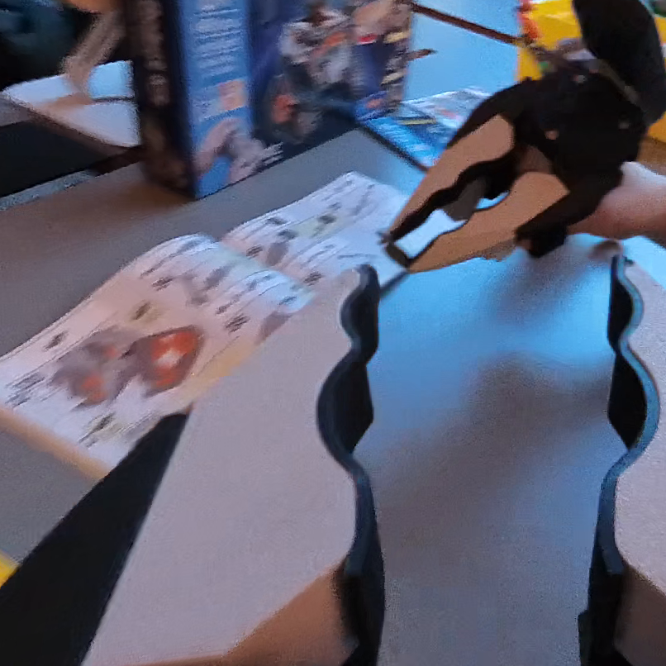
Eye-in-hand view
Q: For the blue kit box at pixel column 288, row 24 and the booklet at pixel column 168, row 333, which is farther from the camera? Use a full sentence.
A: Comparing how far the blue kit box at pixel column 288, row 24 and the booklet at pixel column 168, row 333 are from the camera, the farther is the blue kit box.
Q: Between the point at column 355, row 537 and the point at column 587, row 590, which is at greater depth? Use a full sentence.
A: Between the point at column 355, row 537 and the point at column 587, row 590, the object deeper in the scene is the point at column 587, row 590.
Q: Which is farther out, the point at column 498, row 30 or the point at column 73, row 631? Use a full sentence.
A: In terms of distance to the camera, between the point at column 498, row 30 and the point at column 73, row 631 the larger belongs to the point at column 498, row 30.
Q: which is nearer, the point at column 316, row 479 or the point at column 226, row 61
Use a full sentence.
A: Between the point at column 316, row 479 and the point at column 226, row 61, the one more in the foreground is the point at column 316, row 479.
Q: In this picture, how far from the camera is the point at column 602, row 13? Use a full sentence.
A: From the lens, the point at column 602, row 13 is about 295 mm away.
